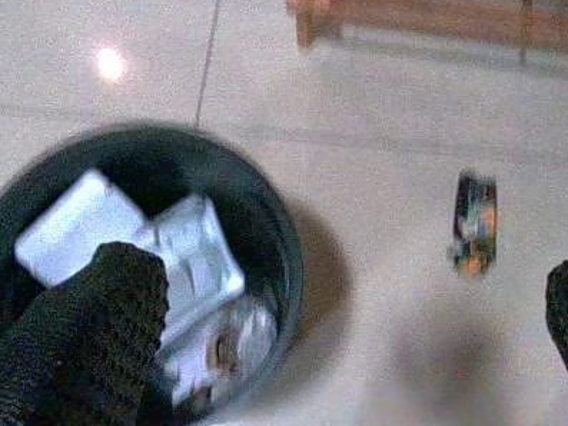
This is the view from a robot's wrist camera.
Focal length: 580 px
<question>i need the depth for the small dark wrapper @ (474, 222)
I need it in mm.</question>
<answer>~663 millimetres</answer>
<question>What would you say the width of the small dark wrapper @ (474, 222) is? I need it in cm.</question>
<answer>~5.0 centimetres</answer>
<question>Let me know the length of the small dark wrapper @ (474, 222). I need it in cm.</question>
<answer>~12.1 centimetres</answer>
